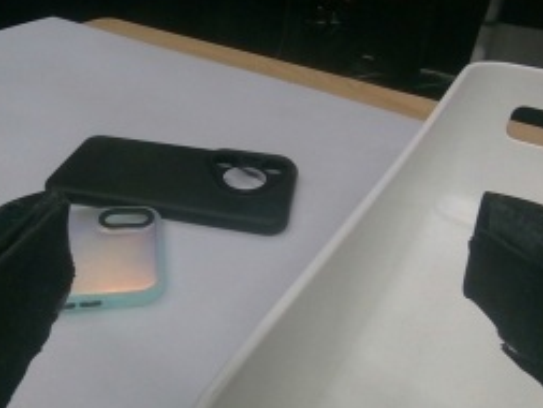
Is the distance from the camera to the spot at pixel x=284, y=325 smaller than the distance from the camera to the spot at pixel x=314, y=112? Yes or no?
Yes.
I want to know how far the spot at pixel x=292, y=344 is from the camera. Measure in centimeters. Just the number.
13.5
I want to know how far the spot at pixel x=509, y=205 is from the camera. Measure in centimeters. Just the number.
8.6
Which one is farther, camera-wise: the spot at pixel x=99, y=310 or the spot at pixel x=436, y=258?
spot at pixel x=436, y=258
Camera distance of the spot at pixel x=402, y=235 (centimeters)? Just the number.
23.7
Between the spot at pixel x=99, y=310 and the spot at pixel x=436, y=258, what's the distance (centimeters)? Just the number.
18.7
Distance of the spot at pixel x=509, y=205 relative to the spot at pixel x=292, y=344 (centimeters)? Just the number.
7.2
Calculate the distance from the spot at pixel x=314, y=112 to the spot at pixel x=284, y=325. Measure in centimeters. Just the number.
32.4
